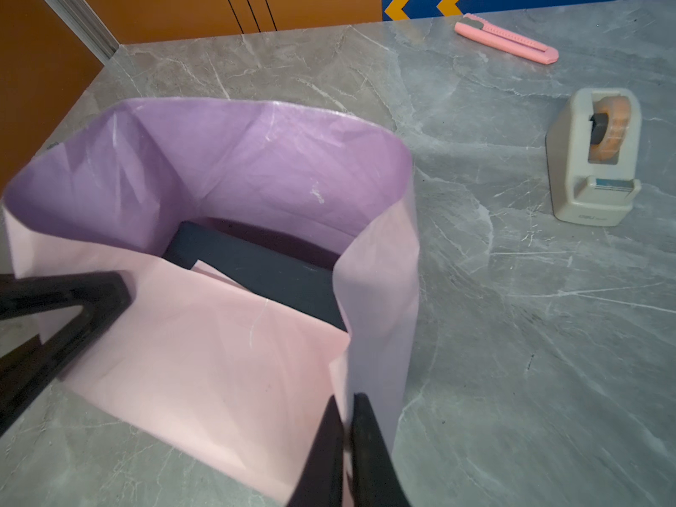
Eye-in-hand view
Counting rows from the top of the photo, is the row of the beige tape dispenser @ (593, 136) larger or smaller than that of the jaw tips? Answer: smaller
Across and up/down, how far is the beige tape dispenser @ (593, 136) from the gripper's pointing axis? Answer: right: 22.5 cm; up: 5.5 cm
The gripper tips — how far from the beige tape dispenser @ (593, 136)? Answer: 30.9 cm
